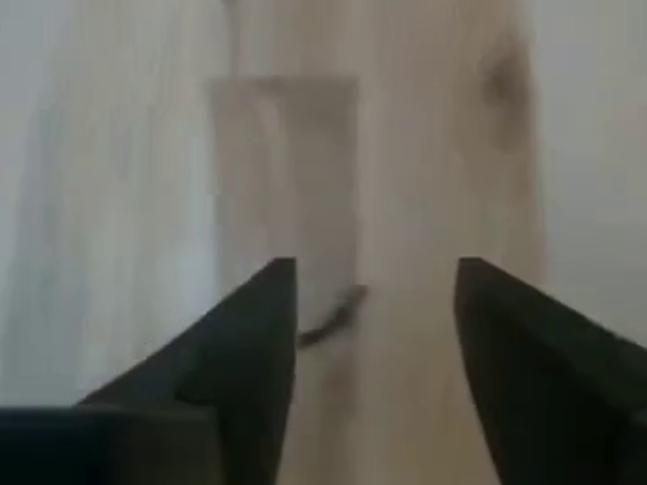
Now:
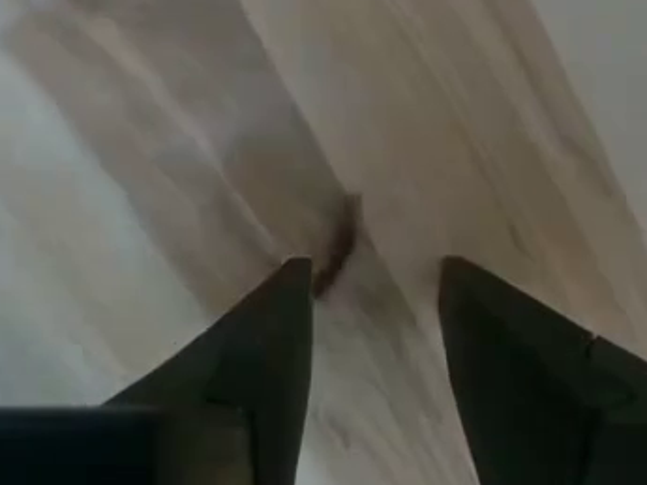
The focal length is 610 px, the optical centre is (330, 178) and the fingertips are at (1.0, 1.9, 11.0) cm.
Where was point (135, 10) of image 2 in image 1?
[293, 112]
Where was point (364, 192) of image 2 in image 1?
[372, 292]
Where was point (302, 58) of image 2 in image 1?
[379, 190]
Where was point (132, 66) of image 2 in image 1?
[271, 139]
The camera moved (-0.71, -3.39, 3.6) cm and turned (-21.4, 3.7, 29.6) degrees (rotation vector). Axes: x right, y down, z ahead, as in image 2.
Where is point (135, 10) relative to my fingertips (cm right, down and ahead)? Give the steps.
Match in image 1: (293, 112)
Lens distortion: small
Without the rotation = (293, 112) rotated by (21.4, -3.7, -29.6) degrees = (154, -88)
Disparity in y = -88 - 10 = -98 px
Pixels from centre = -88 - 178 = -266 px
Depth = (focal length · move down - pixels from centre · move ahead) / disparity = (610 · (-3.39) - (-266) · 3.6) / (-98) = (-2067.9 - (-957.6)) / (-98) = -1110.3 / (-98) = 11.3 cm
Right of the camera = (x - centre x) · depth / focal length = (135 - 330) · 11.3 / 610 = -3.6 cm
Down from the camera = (y - centre y) · depth / focal length = (10 - 178) · 11.3 / 610 = -3.1 cm
From the fingertips = (right, down, depth) - fingertips = (-3.6, -3.1, 11.3) - (1.0, 1.9, 11.0) = (-4.6, -5.0, 0.3) cm
Between the fingers? no
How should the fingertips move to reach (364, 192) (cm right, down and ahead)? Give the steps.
Match in image 1: (372, 292)
Lens distortion: small
Without the rotation = (372, 292) rotated by (21.4, -3.7, -29.6) degrees = (326, 46)
Disparity in y = 46 - 192 = -146 px
Pixels from centre = 46 - 178 = -132 px
Depth = (focal length · move down - pixels from centre · move ahead) / disparity = (610 · (-3.39) - (-132) · 3.6) / (-146) = (-2067.9 - (-475.2)) / (-146) = -1592.7 / (-146) = 10.9 cm
Right of the camera = (x - centre x) · depth / focal length = (364 - 330) · 10.9 / 610 = 0.6 cm
Down from the camera = (y - centre y) · depth / focal length = (192 - 178) · 10.9 / 610 = 0.3 cm
From the fingertips = (right, down, depth) - fingertips = (0.6, 0.3, 10.9) - (1.0, 1.9, 11.0) = (-0.4, -1.6, -0.1) cm
Between the fingers? maybe
